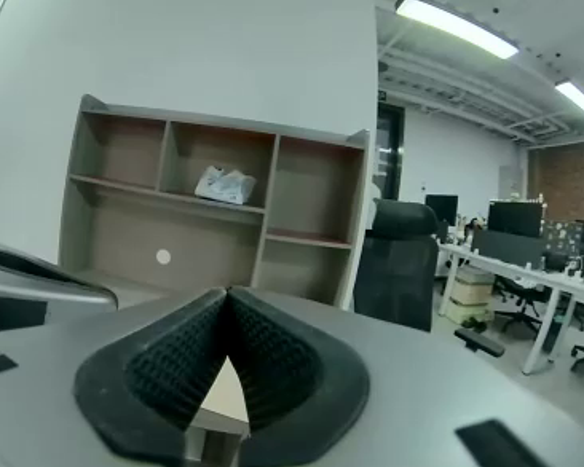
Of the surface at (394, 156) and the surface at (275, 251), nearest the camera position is the surface at (275, 251).
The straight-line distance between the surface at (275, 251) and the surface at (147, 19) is 0.99 metres.
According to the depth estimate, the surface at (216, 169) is 0.65 metres from the camera.
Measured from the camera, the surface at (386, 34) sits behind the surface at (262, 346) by 1.81 metres.
